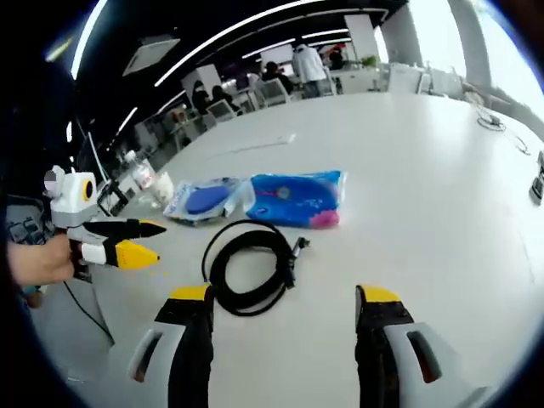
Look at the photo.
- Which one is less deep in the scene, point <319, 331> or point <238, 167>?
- point <319, 331>
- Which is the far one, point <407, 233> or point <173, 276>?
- point <173, 276>
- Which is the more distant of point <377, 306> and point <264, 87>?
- point <264, 87>
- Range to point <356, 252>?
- approximately 173 mm
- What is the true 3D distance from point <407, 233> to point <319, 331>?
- approximately 140 mm
